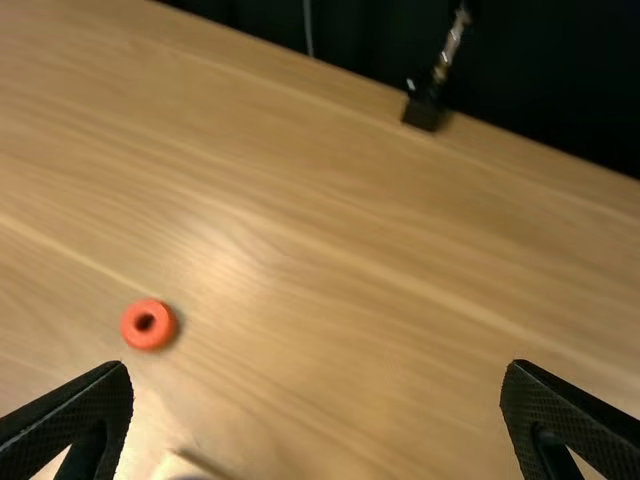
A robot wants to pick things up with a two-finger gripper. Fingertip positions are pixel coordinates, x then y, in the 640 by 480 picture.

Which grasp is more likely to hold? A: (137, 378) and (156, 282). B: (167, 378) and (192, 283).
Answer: A

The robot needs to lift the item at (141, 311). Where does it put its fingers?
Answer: [[127, 359], [177, 298]]

